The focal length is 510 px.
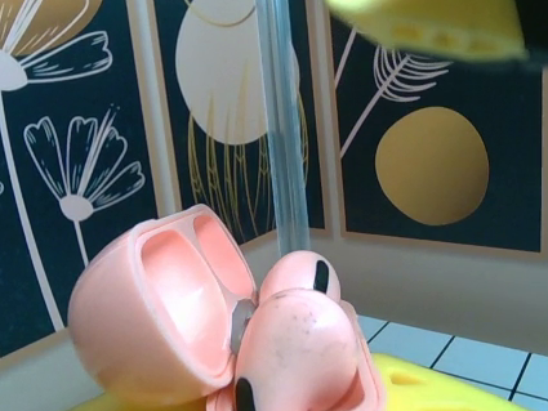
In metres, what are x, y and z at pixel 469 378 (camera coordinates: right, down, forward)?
(0.238, 0.210, 0.611)

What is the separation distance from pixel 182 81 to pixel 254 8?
0.207 meters

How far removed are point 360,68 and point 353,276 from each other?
1.150 feet

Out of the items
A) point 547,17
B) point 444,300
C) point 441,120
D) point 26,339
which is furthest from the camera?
point 444,300

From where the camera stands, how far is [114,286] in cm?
6.2

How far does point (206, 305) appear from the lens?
0.073 metres

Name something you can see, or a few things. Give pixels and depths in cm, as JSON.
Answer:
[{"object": "lid", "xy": [150, 304], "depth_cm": 6.1}]

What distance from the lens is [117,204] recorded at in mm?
653

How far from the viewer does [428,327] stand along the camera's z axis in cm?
81.3

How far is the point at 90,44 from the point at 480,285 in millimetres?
623

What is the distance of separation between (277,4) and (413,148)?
0.323m

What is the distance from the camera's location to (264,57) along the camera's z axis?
851mm

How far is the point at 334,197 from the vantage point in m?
0.870

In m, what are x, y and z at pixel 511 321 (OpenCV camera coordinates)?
(0.344, 0.168, 0.726)

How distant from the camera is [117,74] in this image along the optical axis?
63.8cm

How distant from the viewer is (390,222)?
816mm

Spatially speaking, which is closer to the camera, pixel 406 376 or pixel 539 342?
pixel 406 376

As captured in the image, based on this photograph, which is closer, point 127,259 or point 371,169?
point 127,259
